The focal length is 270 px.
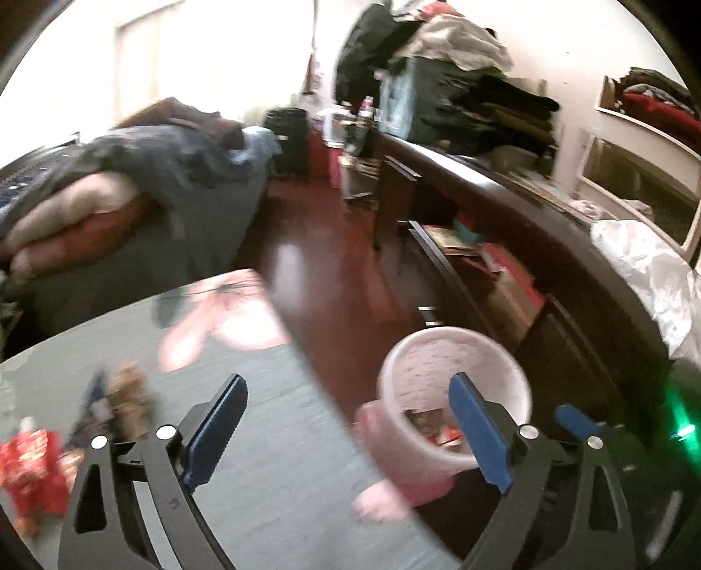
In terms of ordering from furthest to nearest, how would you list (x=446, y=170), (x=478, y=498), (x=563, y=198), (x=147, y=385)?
(x=446, y=170)
(x=478, y=498)
(x=563, y=198)
(x=147, y=385)

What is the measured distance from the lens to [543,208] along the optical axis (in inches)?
13.16

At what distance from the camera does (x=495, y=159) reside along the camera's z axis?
49.4cm

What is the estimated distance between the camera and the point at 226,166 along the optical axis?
737 mm

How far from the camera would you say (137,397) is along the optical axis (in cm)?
16.3

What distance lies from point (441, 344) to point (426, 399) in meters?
0.160

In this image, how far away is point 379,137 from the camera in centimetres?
113.0

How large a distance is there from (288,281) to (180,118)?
87.3 centimetres

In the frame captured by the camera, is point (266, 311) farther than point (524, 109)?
No

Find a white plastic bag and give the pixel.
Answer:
[653, 272]

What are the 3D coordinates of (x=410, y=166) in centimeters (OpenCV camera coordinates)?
(22.1, -46.7, 82.9)

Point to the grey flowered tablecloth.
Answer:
[263,439]

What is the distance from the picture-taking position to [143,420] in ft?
0.518

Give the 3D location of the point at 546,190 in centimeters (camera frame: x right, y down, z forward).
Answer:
(43.2, -23.9, 42.2)

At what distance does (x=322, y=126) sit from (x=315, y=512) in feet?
9.170

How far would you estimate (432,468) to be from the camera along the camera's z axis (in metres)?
0.287

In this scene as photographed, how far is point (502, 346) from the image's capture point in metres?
0.460

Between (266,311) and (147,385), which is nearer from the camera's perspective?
(147,385)

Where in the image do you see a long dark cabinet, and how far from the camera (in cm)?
(548, 272), 32.3 cm

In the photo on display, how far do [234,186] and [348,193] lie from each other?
118.6cm
